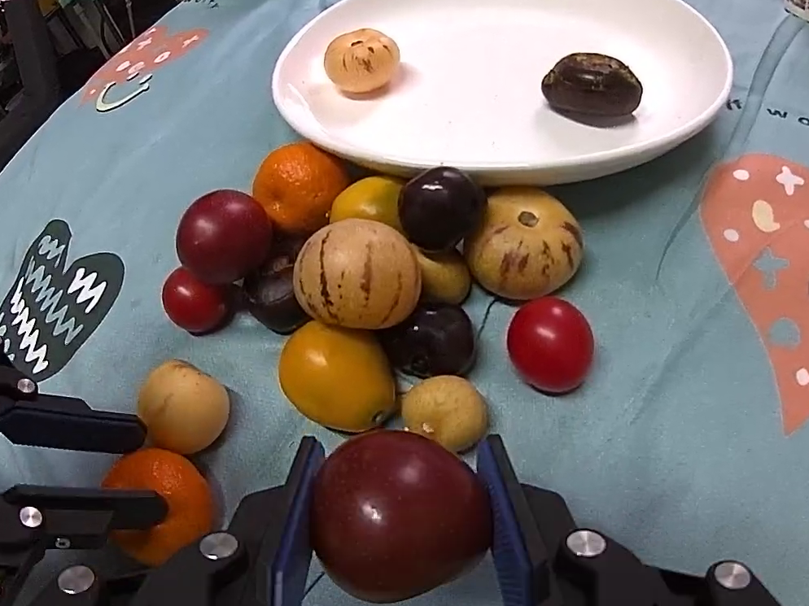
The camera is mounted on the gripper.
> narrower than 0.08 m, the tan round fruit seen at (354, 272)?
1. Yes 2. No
1. Yes
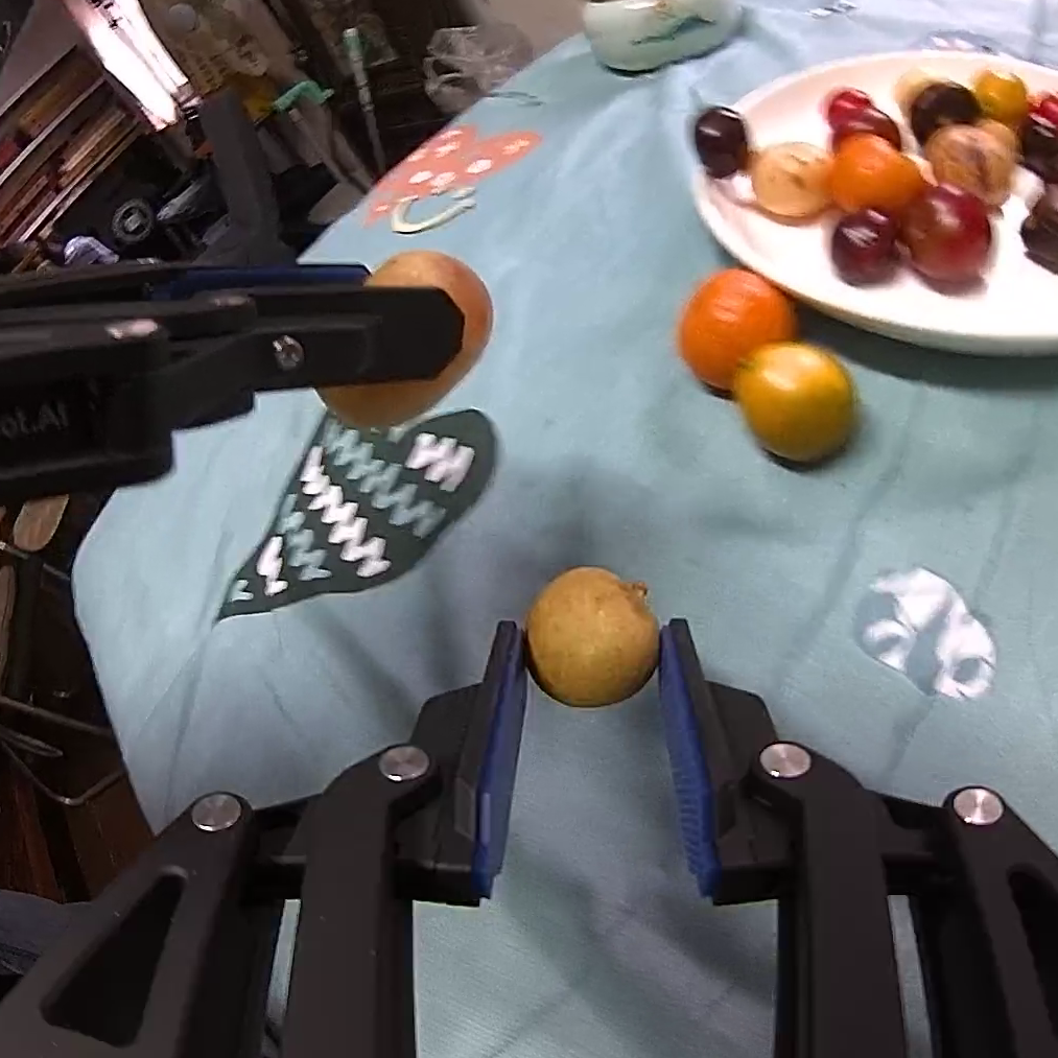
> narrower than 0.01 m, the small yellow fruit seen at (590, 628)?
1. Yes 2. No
2. No
